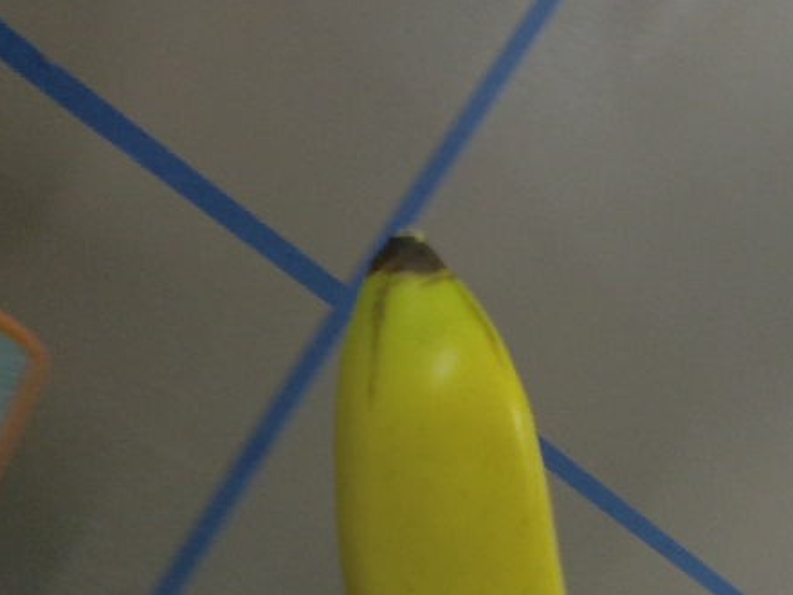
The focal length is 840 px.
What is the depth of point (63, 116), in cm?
26.4
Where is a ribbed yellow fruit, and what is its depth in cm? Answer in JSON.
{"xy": [455, 583], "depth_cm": 12.2}
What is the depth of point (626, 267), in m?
0.35
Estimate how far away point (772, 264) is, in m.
0.39
